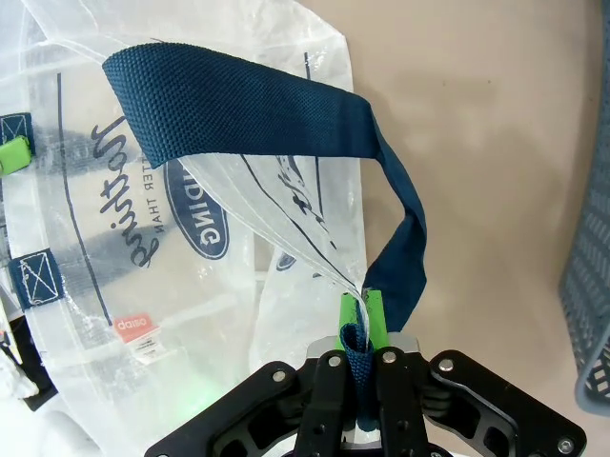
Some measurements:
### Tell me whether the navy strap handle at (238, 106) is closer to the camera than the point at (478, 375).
no

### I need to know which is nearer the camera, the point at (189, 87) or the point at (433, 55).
the point at (189, 87)

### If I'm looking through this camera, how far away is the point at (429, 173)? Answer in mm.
approx. 275 millimeters

